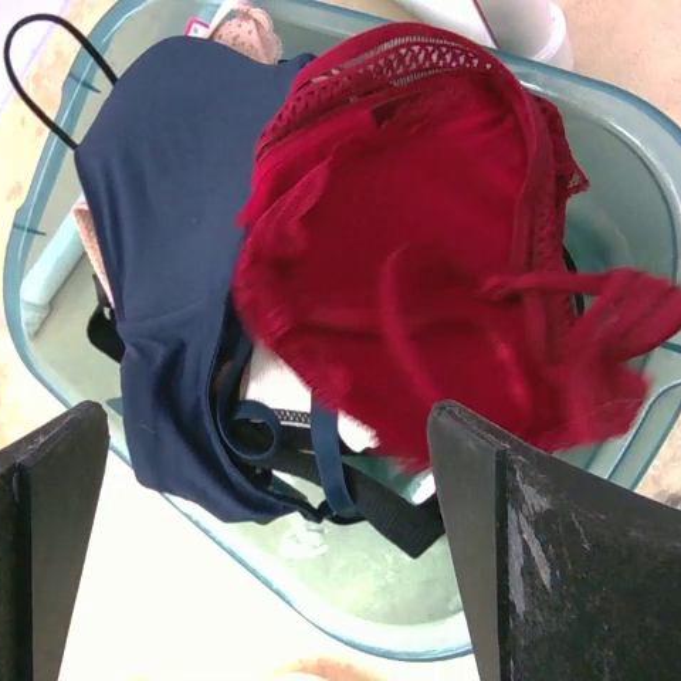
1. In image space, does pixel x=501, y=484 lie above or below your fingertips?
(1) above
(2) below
(2)
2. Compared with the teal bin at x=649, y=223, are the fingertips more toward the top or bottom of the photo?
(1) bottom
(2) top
(1)
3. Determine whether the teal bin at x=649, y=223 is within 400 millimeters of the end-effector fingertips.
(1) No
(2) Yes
(2)
